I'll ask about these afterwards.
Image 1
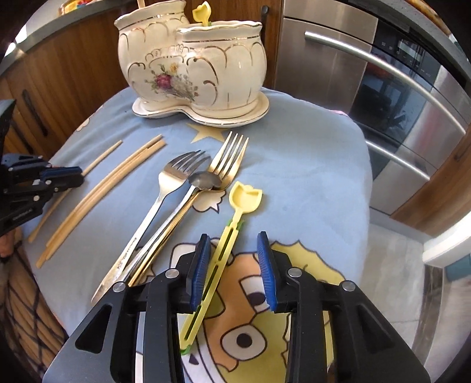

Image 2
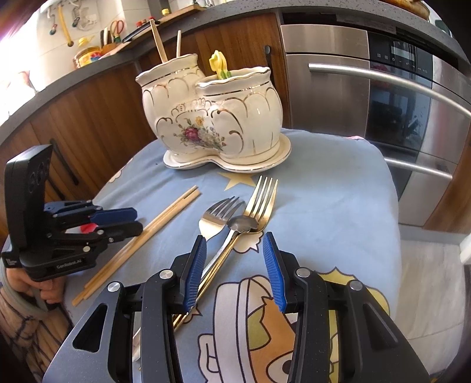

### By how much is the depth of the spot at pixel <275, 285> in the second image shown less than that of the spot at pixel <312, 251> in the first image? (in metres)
0.043

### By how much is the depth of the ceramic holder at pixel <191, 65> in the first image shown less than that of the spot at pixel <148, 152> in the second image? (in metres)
0.193

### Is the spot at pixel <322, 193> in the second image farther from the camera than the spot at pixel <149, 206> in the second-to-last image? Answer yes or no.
yes

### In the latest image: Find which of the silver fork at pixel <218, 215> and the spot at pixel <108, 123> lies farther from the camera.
spot at pixel <108, 123>

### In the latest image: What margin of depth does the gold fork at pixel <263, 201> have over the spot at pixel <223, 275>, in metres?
0.042

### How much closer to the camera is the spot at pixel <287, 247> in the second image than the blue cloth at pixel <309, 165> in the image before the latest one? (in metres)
0.025

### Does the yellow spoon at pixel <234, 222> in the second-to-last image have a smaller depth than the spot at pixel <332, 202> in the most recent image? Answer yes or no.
yes

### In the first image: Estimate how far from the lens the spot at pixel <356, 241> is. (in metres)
0.123

